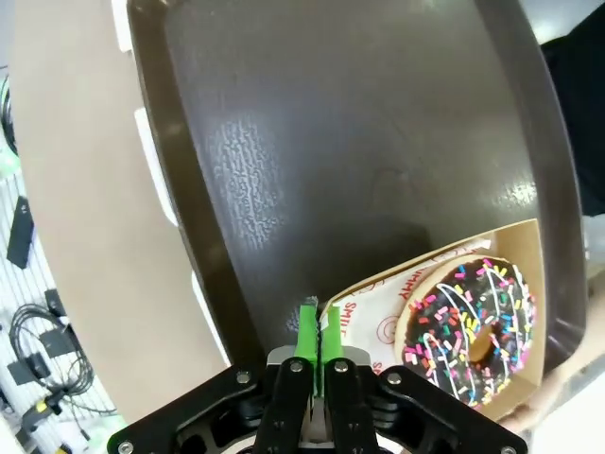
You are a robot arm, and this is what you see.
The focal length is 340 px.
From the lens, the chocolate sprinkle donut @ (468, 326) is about 0.161m away.
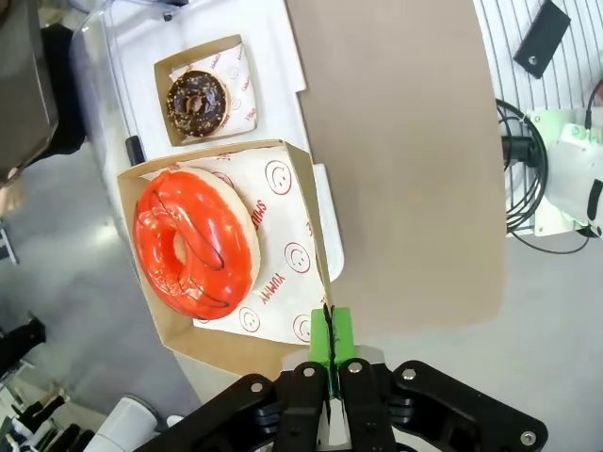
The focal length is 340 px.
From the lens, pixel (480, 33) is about 0.346m away.
